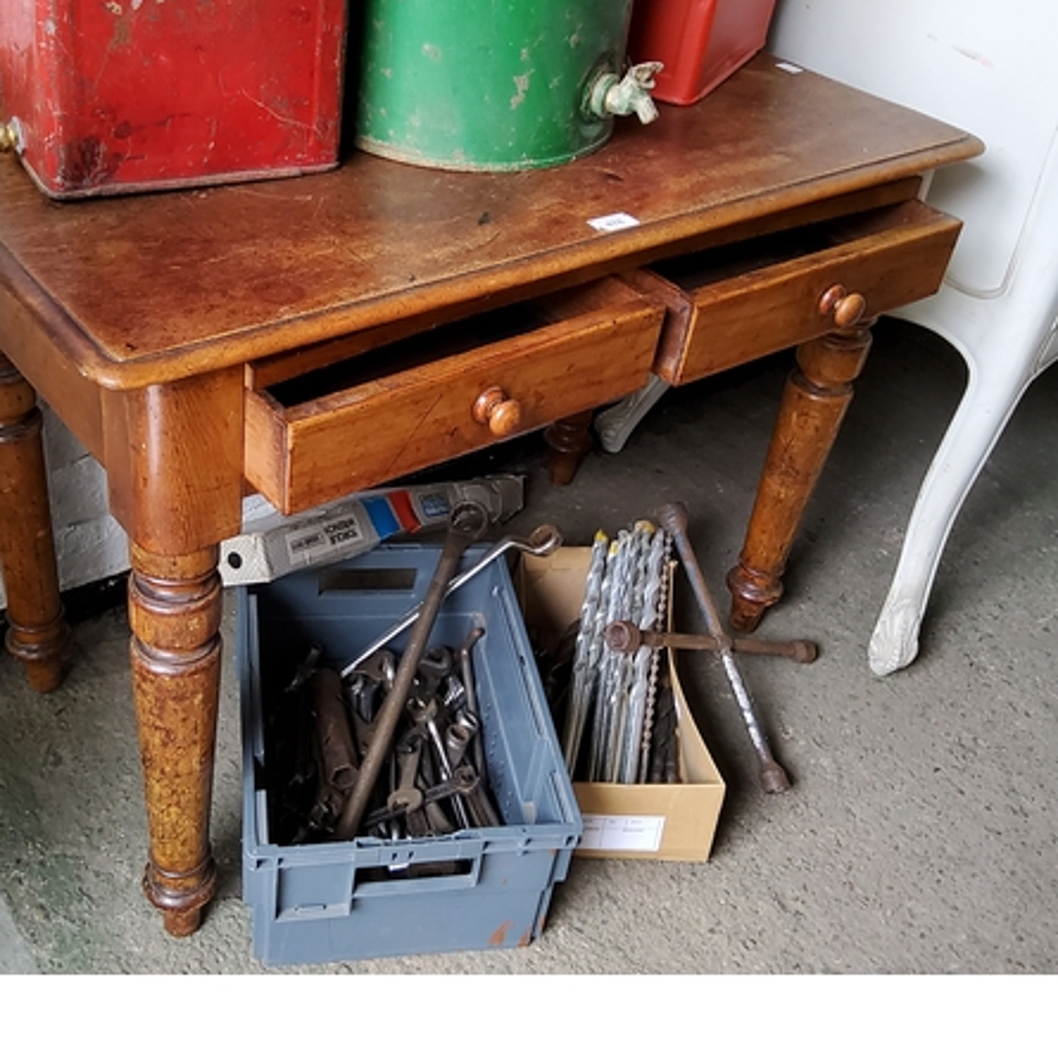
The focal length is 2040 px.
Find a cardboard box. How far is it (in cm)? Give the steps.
Pixel: (626, 802)
Edges: (529, 555), (681, 859)
Apparent span = √((681 − 529)² + (859 − 555)²) = 340 px
True span ≈ 41.7 cm
Distance = focal length × true span ÷ apparent span = 2040 × 41.7 ÷ 340 = 250.2 cm
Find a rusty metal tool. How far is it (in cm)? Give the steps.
Pixel: (410, 662)
Edges: (341, 838), (474, 502)
Apparent span = √((474 − 341)² + (838 − 502)²) = 361 px
True span ≈ 44.3 cm
Distance = focal length × true span ÷ apparent span = 2040 × 44.3 ÷ 361 = 250.3 cm
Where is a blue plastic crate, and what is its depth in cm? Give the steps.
Pixel: (374, 868)
Edges: (374, 550), (426, 949)
Apparent span = √((426 − 374)² + (949 − 550)²) = 402 px
True span ≈ 46.8 cm
Distance = focal length × true span ÷ apparent span = 2040 × 46.8 ÷ 402 = 237.5 cm
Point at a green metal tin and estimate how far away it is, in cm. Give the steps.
Pixel: (490, 55)
Edges: (360, 86), (628, 20)
Apparent span = √((628 − 360)² + (86 − 20)²) = 276 px
True span ≈ 29.2 cm
Distance = focal length × true span ÷ apparent span = 2040 × 29.2 ÷ 276 = 215.8 cm
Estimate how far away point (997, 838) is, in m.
2.64
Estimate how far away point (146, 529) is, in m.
1.99
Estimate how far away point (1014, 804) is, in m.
2.69
